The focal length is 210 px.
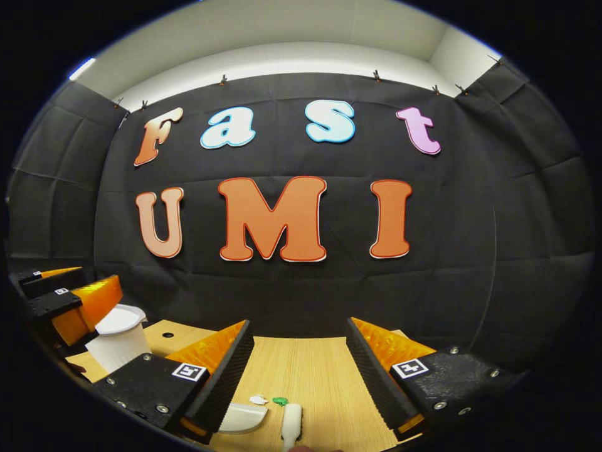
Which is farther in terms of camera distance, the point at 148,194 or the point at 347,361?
the point at 148,194

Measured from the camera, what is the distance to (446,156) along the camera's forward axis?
0.62 metres

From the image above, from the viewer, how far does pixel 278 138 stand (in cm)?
62.4

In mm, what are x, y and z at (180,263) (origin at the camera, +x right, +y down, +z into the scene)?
(-438, 145, 649)

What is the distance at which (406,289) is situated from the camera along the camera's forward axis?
1.991ft

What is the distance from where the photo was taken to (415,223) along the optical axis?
0.61 metres

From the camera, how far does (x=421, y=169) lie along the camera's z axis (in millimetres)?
614

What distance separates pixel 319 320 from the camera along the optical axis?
618mm

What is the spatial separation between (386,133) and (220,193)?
61.5cm

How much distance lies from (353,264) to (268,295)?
0.29 m

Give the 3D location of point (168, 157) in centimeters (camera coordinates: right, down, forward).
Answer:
(-51.8, -32.9, 66.2)

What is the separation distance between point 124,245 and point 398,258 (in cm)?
109.9

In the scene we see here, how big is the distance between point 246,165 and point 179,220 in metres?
0.32

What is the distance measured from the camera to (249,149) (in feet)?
2.06

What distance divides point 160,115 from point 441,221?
1.31 metres

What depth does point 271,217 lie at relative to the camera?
60.6 centimetres

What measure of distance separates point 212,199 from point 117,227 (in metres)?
0.54

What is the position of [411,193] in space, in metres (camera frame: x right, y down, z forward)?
(0.365, -0.131, 0.609)

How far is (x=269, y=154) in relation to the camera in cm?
62.2
